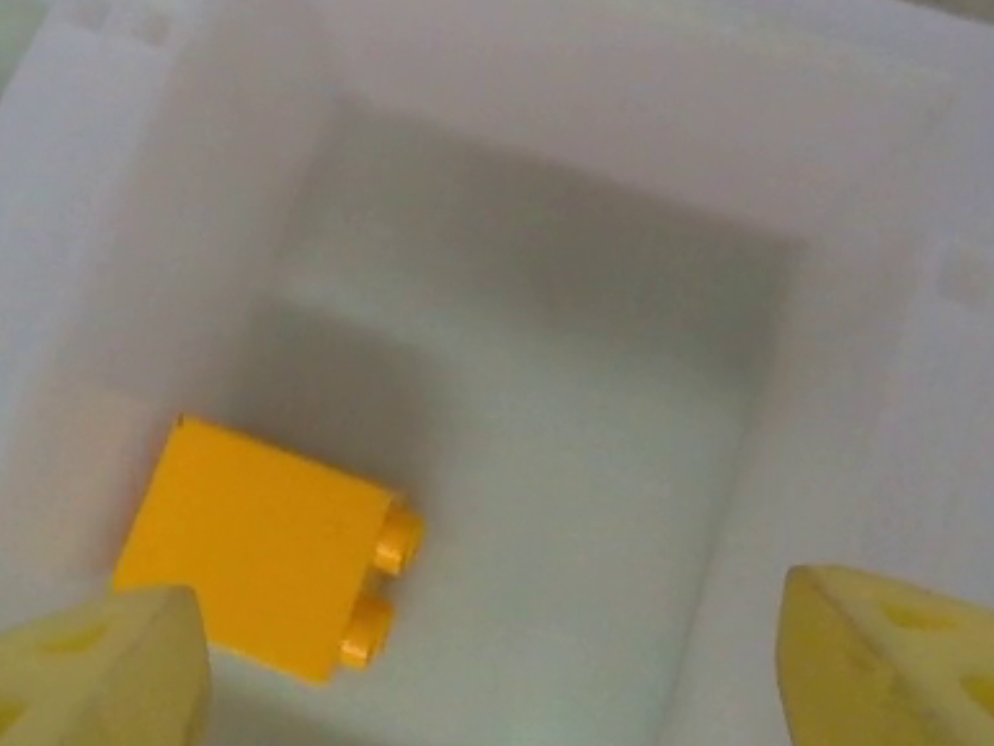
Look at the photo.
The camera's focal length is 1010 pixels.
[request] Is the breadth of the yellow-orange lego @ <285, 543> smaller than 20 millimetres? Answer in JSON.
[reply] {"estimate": false}
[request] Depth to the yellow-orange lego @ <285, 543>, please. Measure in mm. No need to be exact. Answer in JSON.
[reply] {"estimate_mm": 160}
